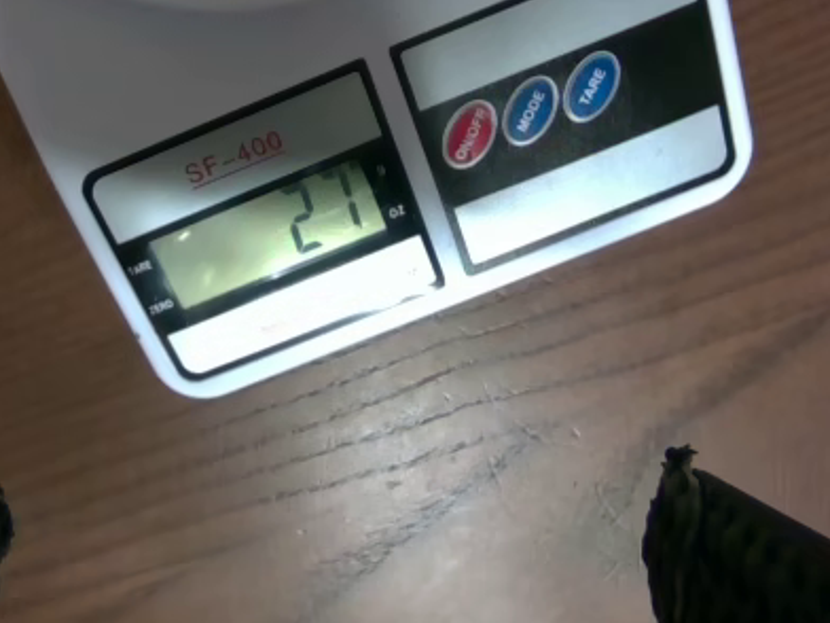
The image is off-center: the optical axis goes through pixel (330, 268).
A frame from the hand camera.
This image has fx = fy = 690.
[request] Estimate the offset from the camera to the display in millimeters, expressed along x right, y down, z forward.
[reply] -3, -12, 157
